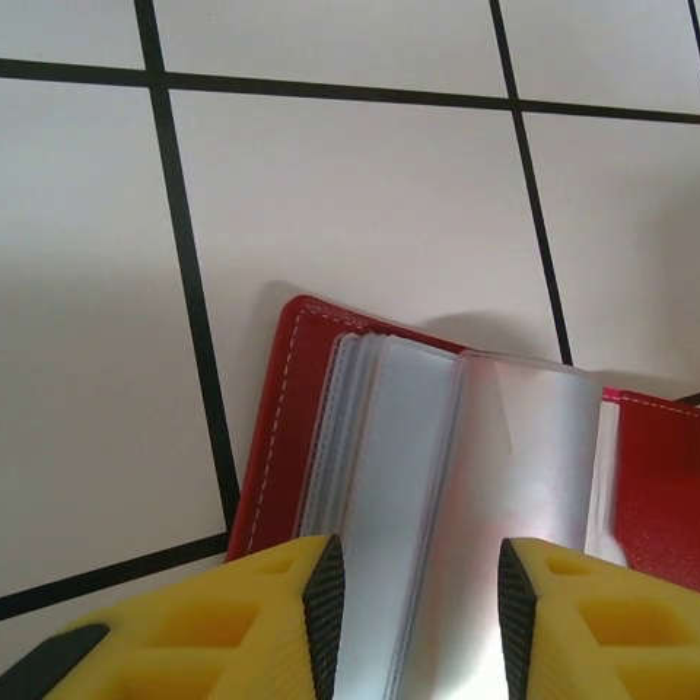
Input: Left or right: which way must the jaws travel to line up with the red cover at 693,503?
Output: Right.
Input: How much space is there between your fingertips and the milky sleeves at 452,481?
Output: ~3.2 centimeters.
Input: Tell me how far into the scene the red cover at 693,503 sits, measured from the camera.
Output: ~16.6 centimeters.
